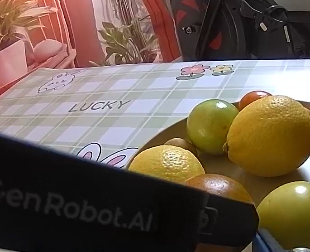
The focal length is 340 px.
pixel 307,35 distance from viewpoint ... 945 millimetres
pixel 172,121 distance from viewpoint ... 348 millimetres
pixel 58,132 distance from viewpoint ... 402 millimetres
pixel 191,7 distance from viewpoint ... 1264 millimetres
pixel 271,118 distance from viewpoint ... 201 millimetres
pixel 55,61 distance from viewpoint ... 822 millimetres
